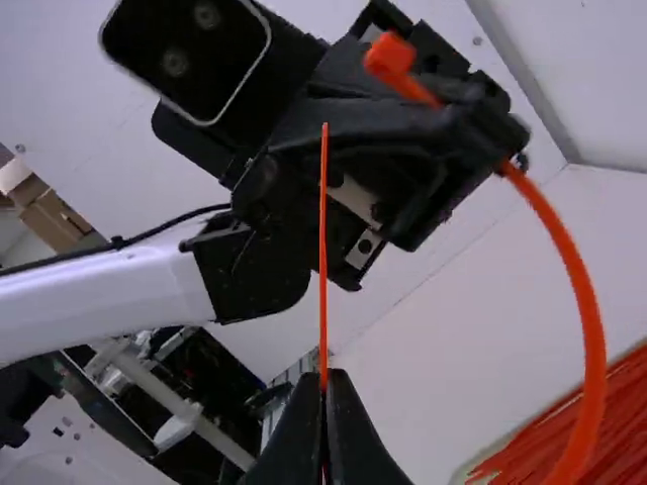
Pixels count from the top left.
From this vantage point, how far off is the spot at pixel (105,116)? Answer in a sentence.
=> The camera is separated from the spot at pixel (105,116) by 66.8 centimeters.
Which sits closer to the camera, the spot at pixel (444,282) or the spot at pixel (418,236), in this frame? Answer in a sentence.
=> Of the spot at pixel (418,236) and the spot at pixel (444,282), the one nearer the lens is the spot at pixel (418,236).
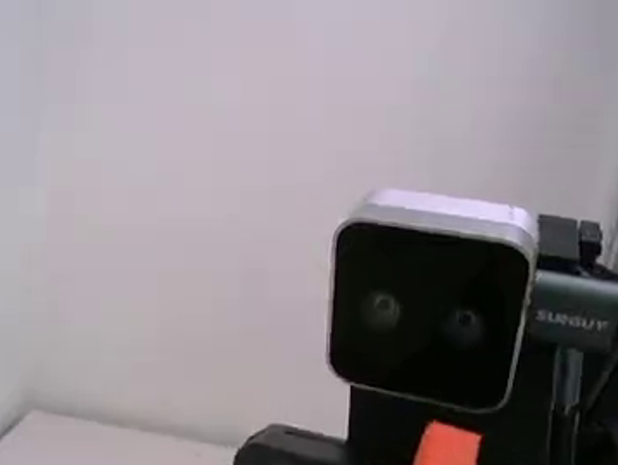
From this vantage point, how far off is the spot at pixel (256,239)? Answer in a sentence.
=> The camera is separated from the spot at pixel (256,239) by 95.1 centimeters.
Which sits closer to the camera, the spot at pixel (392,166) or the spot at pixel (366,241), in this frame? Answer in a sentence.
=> Of the spot at pixel (366,241) and the spot at pixel (392,166), the one nearer the lens is the spot at pixel (366,241).
